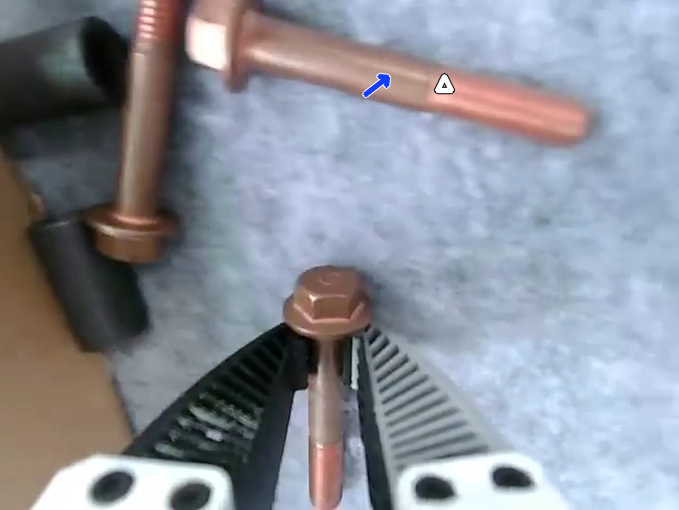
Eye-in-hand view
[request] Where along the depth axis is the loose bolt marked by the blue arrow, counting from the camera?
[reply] ~3.5 inches
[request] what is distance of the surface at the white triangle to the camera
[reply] ~3.5 inches
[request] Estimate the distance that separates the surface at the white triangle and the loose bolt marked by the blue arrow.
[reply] ~0.4 inches
